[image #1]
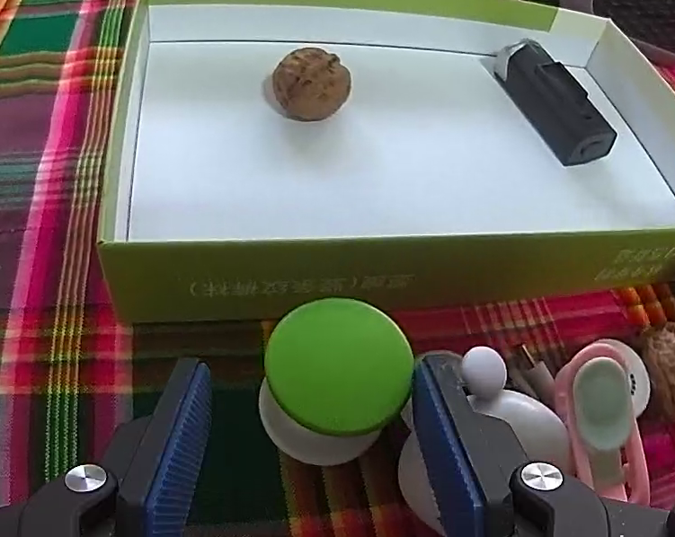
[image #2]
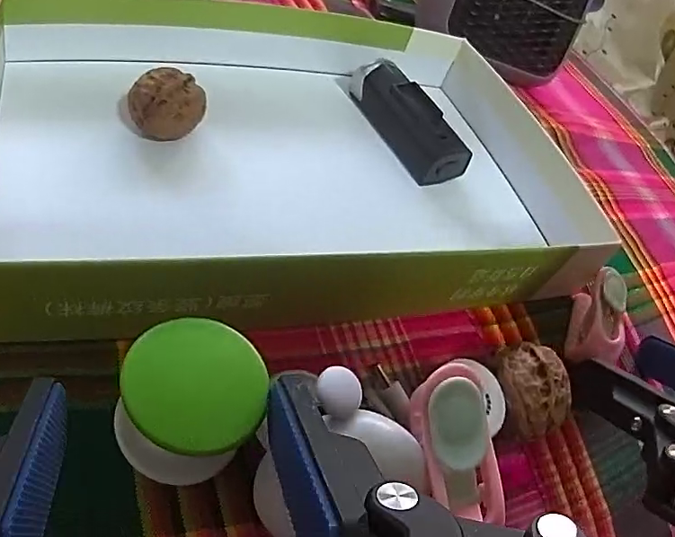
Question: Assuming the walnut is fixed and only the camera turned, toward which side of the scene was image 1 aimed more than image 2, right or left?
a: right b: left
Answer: b

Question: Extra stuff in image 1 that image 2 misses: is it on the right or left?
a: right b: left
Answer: b

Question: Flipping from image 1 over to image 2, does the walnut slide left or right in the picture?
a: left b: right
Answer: a

